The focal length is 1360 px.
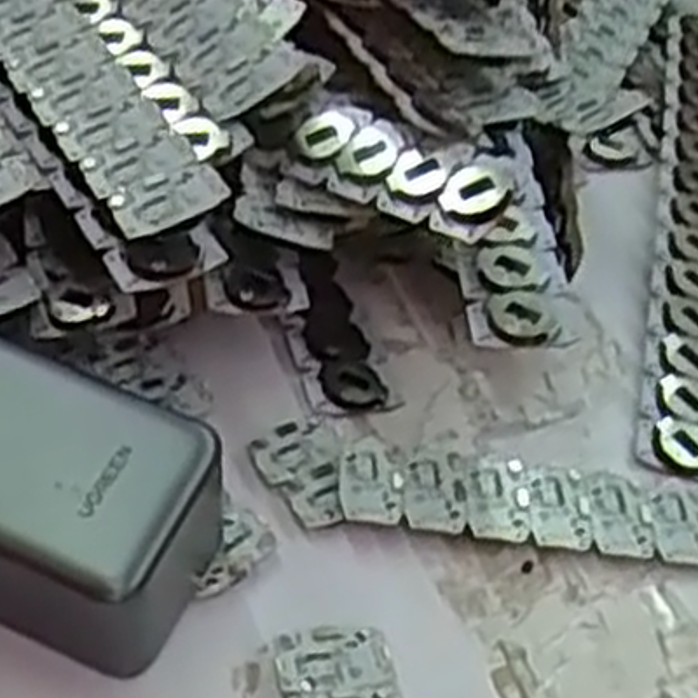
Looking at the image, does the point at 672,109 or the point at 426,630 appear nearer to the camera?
the point at 426,630

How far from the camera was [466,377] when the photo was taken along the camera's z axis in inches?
16.91

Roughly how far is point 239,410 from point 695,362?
0.148 meters

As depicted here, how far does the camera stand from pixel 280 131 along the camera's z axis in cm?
40.5

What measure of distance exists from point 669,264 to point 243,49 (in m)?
0.170

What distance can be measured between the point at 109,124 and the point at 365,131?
75 millimetres

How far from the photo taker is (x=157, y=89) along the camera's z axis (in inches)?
15.25

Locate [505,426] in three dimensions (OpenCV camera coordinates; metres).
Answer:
(0.048, 0.024, 0.418)

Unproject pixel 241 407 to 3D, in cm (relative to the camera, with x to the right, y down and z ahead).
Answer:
(-3.2, 1.7, 39.9)

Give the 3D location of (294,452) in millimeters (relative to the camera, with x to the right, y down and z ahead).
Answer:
(-16, 30, 392)

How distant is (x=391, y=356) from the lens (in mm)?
431

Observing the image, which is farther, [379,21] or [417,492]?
[379,21]

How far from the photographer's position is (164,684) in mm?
337

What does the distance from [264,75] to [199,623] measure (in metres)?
0.150

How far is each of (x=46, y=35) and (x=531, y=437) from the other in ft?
0.615

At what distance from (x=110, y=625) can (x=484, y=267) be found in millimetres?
146

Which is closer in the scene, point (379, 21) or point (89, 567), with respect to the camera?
point (89, 567)

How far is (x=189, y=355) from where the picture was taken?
0.417 m

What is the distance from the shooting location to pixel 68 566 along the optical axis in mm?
303

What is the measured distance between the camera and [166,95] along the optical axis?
388 millimetres

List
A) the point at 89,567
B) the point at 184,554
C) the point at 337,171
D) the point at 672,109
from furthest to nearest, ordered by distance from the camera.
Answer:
the point at 672,109 > the point at 337,171 > the point at 184,554 > the point at 89,567

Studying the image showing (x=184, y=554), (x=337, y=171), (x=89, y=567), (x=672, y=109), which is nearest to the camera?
(x=89, y=567)

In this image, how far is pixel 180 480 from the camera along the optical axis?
317 millimetres
